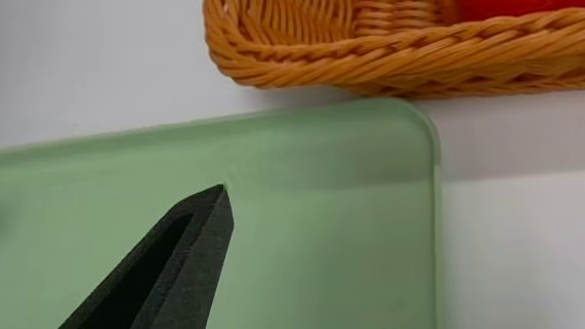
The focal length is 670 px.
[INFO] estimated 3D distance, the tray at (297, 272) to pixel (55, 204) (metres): 0.157
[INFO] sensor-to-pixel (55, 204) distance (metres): 0.405
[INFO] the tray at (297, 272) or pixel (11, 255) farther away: pixel (11, 255)
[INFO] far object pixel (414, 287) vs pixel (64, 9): pixel (64, 9)
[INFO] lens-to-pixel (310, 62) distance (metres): 0.267
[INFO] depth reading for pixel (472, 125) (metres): 0.323
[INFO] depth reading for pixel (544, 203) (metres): 0.290
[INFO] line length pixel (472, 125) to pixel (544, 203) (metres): 0.056
